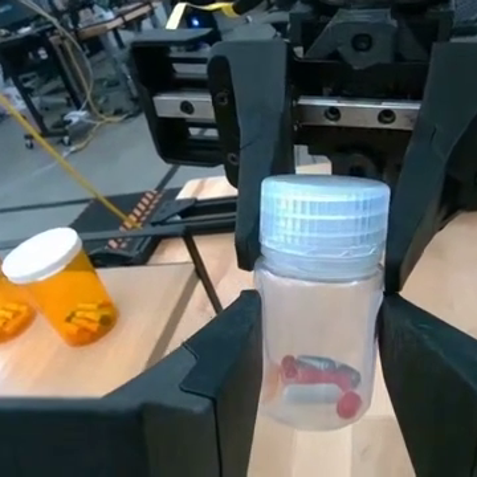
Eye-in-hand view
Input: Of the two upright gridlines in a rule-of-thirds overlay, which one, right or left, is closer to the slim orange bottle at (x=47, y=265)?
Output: Left
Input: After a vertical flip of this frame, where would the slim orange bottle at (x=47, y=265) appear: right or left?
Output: Left
